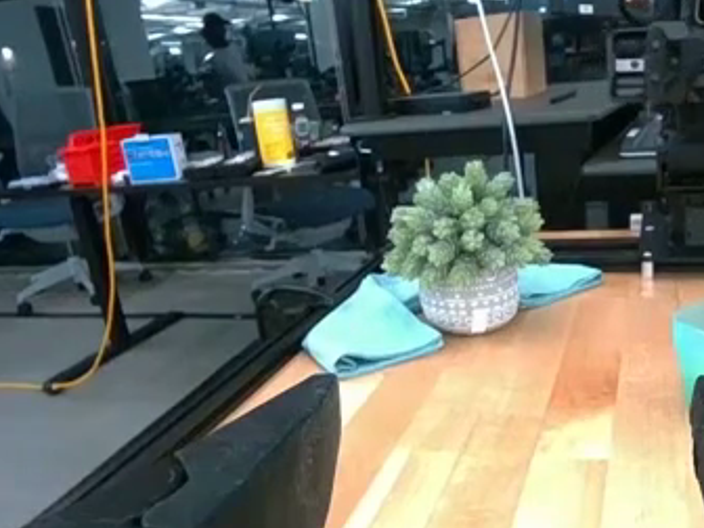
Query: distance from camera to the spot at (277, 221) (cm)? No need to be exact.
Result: Around 338 centimeters.
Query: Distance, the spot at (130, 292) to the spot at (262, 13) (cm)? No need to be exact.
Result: Around 166 centimeters.
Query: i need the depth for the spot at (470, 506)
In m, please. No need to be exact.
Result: Around 0.38 meters.
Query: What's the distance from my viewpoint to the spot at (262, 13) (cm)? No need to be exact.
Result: Around 373 centimeters.
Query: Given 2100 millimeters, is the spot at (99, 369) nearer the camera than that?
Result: No.
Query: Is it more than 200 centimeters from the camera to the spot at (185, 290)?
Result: Yes.
